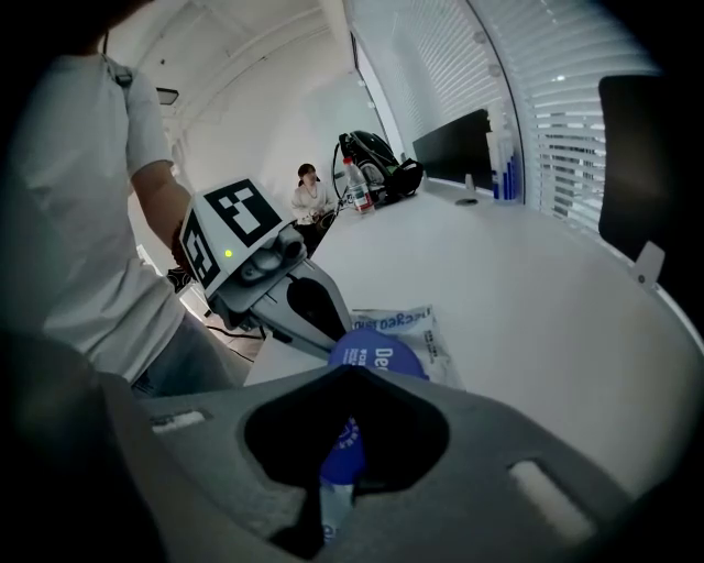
The distance from the camera to the lid at pixel 380,357 comes out to twelve centimetres.
The spot at 285,190 is at a depth of two hundred fifteen centimetres.
The distance between the lens and the spot at 358,157 is seventy centimetres.
The range from the camera to the spot at 342,222 is sixty-six centimetres.
